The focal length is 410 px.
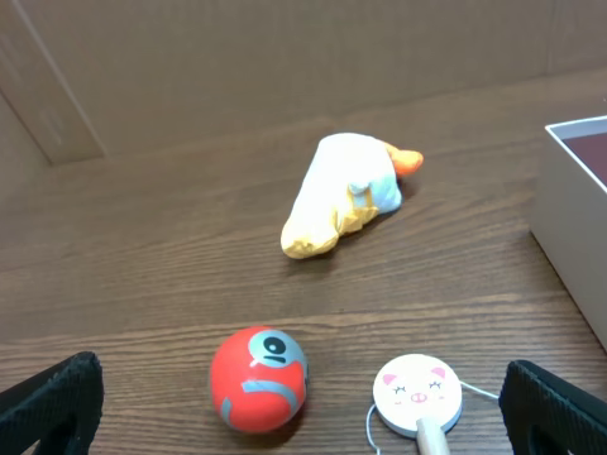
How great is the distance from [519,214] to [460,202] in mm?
50

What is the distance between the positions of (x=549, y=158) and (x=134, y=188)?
48.3 centimetres

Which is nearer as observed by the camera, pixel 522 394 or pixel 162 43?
pixel 522 394

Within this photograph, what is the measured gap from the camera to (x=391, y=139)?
0.503m

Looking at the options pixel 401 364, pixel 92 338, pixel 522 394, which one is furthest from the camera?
pixel 92 338

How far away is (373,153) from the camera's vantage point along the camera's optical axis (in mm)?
357

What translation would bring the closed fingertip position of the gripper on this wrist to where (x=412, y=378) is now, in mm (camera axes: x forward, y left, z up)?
(148, -66, -56)

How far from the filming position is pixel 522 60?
0.533m

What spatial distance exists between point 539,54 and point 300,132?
1.074 feet

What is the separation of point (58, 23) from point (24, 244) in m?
0.299

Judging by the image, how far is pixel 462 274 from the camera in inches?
12.19

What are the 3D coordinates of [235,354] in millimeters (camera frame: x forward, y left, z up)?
(229, 38, -71)

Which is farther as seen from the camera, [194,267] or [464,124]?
[464,124]

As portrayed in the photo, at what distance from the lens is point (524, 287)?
0.288 meters

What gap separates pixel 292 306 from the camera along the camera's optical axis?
324 mm

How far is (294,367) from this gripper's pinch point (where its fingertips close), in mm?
140

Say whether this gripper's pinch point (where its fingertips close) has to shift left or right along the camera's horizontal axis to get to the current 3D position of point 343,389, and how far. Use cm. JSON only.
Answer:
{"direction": "right", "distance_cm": 2.6}

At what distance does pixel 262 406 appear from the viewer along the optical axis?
0.218m

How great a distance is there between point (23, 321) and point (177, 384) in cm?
20.1

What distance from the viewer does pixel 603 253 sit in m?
0.225

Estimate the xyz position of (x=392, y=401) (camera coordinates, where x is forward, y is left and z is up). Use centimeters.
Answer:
(23.6, -5.1, -10.0)

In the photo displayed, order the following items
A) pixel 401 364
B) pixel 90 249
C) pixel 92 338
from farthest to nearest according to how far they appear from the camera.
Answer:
1. pixel 90 249
2. pixel 92 338
3. pixel 401 364

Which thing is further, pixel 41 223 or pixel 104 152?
pixel 104 152

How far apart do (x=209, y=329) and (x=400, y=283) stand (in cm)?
15.4

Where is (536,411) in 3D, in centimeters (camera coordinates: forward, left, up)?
(8.1, -4.7, -3.7)

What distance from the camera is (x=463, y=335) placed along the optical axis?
269mm

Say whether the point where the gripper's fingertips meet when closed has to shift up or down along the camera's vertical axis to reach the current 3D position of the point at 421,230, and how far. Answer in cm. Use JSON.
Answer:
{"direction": "up", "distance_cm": 3.1}
